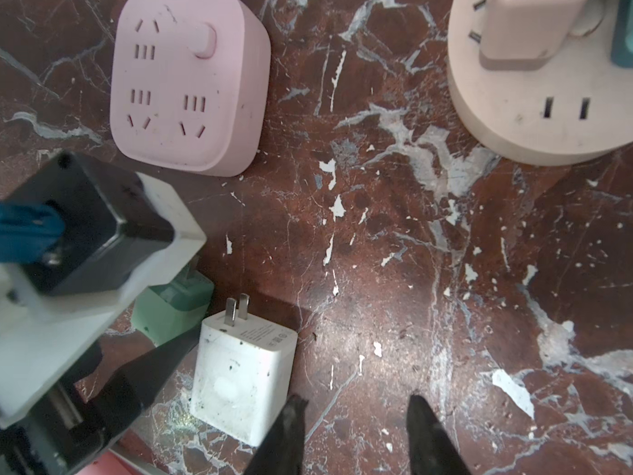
Considering only the image's vertical axis, the way the white adapter at (246, 346) lies from the pink adapter at (191, 44) is down.
Relative to the gripper, the pink adapter at (191, 44) is on the left.
To avoid the white adapter at (246, 346), the gripper should sidestep right.
